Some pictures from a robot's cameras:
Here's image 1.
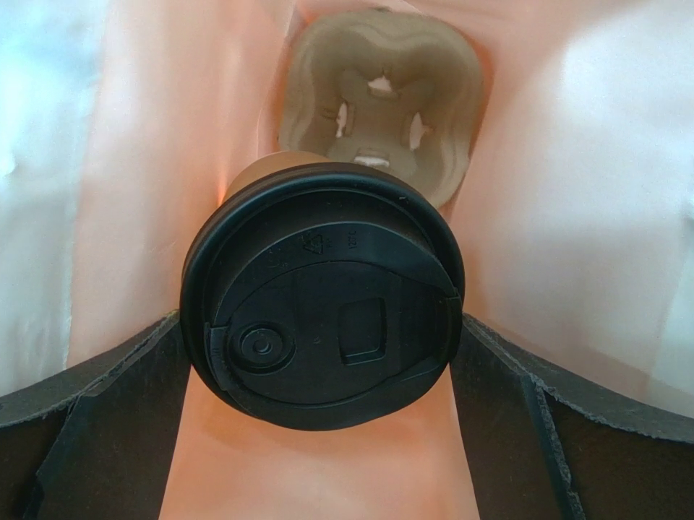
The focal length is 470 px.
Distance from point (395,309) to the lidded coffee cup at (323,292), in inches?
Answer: Roughly 0.8in
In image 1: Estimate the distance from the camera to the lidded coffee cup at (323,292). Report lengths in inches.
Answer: Roughly 4.8in
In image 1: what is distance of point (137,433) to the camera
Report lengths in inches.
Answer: Roughly 3.9in
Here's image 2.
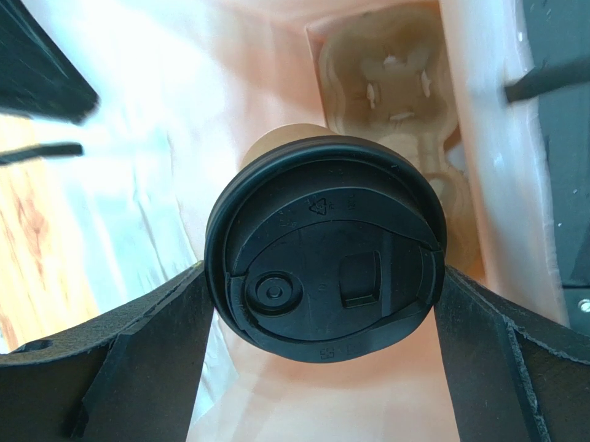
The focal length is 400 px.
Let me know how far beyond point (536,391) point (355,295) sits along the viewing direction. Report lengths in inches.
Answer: Roughly 2.4in
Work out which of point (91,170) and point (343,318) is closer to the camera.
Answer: Point (343,318)
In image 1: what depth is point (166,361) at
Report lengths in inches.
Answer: Roughly 4.5in
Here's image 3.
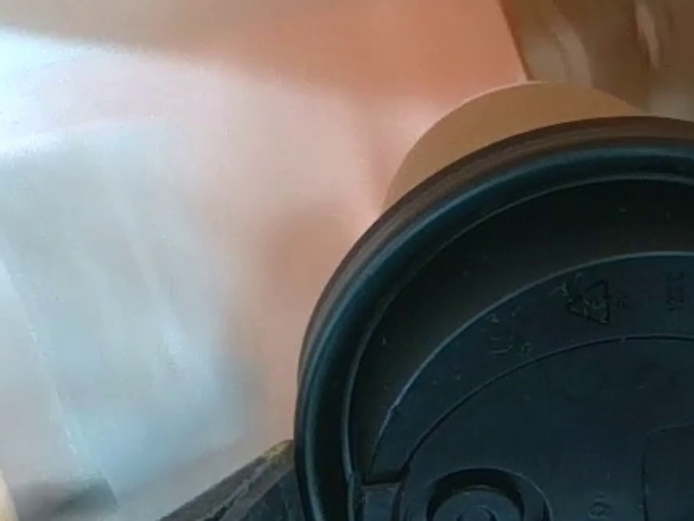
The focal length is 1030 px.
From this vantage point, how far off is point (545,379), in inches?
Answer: Roughly 4.8in
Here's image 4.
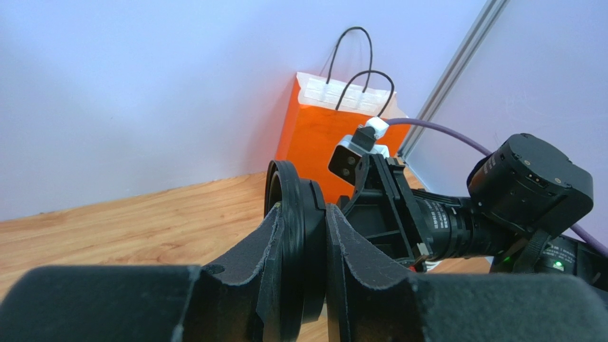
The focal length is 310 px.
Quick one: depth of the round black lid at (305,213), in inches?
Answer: Roughly 5.0in
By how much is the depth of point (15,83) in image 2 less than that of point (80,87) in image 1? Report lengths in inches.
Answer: 2.0in
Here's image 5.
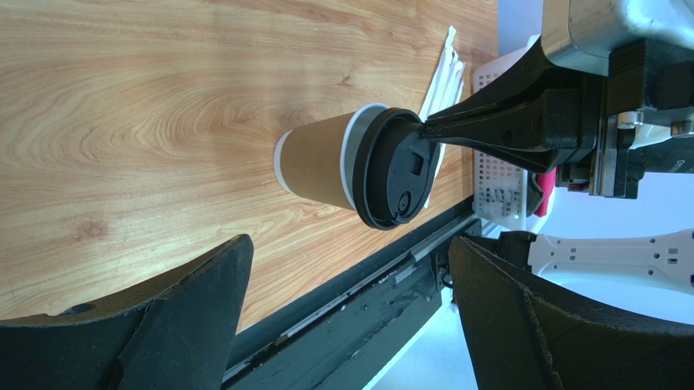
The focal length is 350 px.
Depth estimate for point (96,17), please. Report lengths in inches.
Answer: Roughly 8.0in
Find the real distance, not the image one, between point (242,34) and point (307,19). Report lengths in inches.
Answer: Roughly 3.0in
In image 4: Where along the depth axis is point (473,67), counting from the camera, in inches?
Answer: Roughly 29.5in
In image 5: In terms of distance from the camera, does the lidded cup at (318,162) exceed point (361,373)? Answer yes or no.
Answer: No
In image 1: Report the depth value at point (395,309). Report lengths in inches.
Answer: Roughly 5.1in
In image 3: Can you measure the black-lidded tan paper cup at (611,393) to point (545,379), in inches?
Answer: Roughly 0.3in
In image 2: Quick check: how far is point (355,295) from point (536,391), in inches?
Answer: Roughly 2.7in
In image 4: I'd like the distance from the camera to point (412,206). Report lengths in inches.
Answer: Roughly 9.3in
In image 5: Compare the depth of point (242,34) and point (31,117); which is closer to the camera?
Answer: Point (31,117)
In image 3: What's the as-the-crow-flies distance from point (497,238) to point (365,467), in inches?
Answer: Roughly 1.3in
